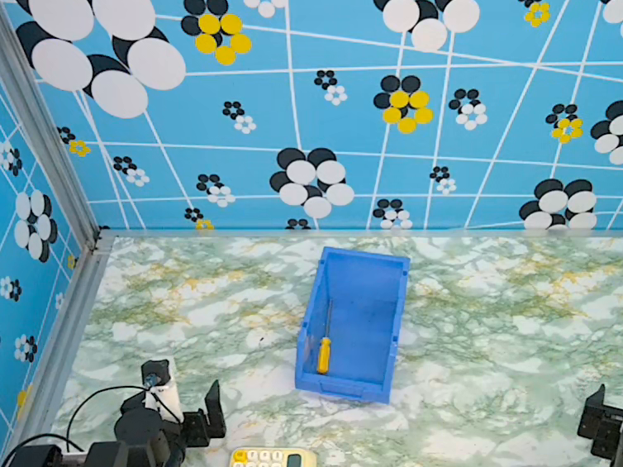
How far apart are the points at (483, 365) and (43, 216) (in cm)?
83.3
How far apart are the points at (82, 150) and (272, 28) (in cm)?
43.3
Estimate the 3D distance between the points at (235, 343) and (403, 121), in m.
0.49
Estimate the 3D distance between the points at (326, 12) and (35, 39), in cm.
45.9
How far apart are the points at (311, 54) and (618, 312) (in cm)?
70.2
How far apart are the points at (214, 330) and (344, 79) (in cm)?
48.6
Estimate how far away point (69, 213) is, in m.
1.20
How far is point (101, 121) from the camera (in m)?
1.06
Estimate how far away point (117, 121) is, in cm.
105.6
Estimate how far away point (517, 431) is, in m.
0.95
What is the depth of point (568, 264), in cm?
118.0
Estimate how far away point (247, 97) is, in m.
1.05
